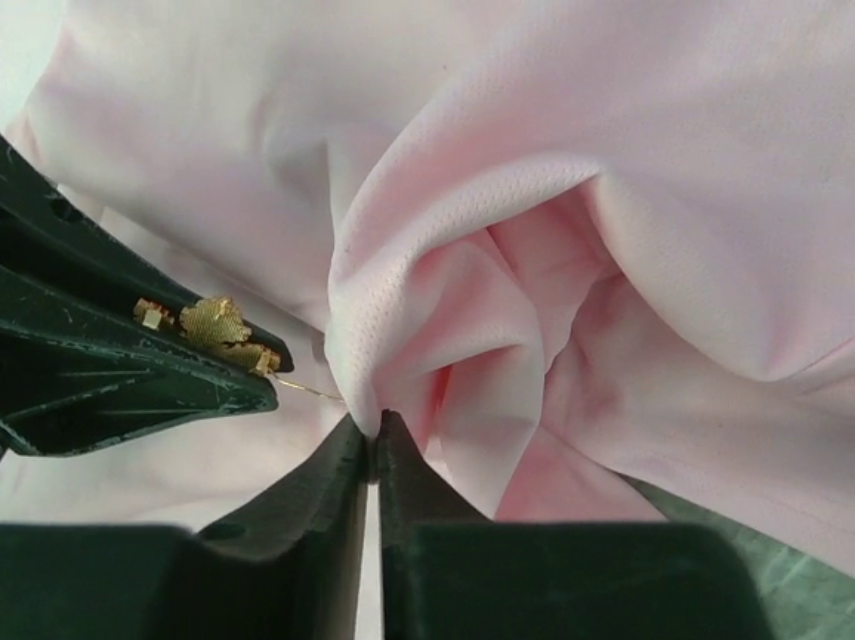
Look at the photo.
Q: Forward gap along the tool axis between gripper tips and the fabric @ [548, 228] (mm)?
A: 55 millimetres
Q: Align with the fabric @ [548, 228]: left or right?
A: right
